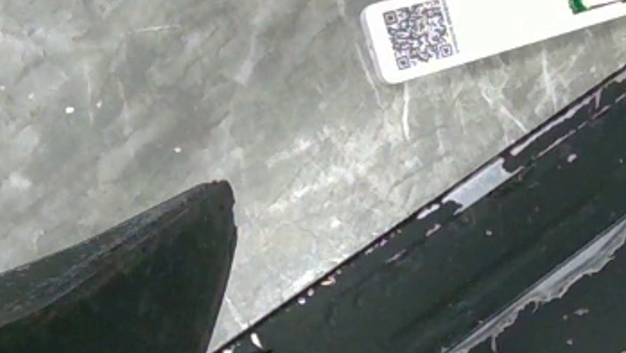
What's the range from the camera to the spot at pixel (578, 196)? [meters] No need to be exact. 0.36
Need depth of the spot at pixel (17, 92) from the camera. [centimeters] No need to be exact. 34
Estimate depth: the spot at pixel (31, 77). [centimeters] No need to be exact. 34
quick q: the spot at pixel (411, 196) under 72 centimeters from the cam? yes
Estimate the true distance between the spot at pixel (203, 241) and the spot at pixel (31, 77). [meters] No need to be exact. 0.22
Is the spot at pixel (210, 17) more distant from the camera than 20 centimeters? yes
